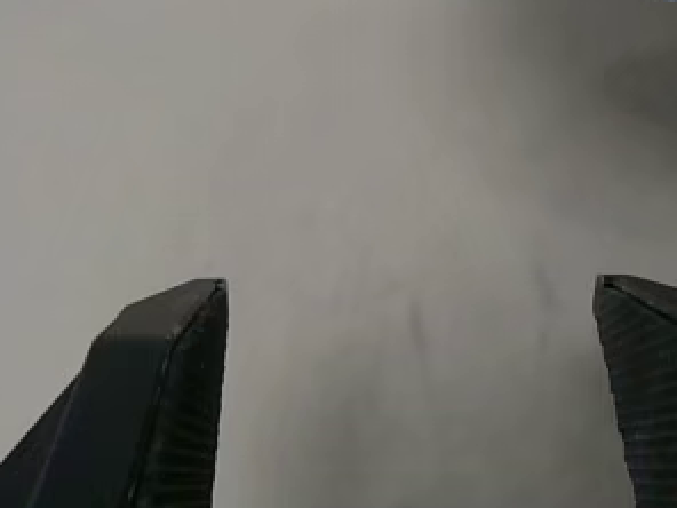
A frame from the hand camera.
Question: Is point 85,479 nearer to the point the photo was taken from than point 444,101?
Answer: Yes

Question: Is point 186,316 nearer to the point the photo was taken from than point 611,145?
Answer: Yes

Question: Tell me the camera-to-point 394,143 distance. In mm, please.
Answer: 158 millimetres, roughly.

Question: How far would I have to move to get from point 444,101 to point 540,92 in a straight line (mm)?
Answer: The distance is about 17 millimetres.

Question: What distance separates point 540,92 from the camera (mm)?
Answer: The camera is 149 millimetres from point 540,92.

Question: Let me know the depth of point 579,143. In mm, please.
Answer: Somewhere near 142 millimetres.

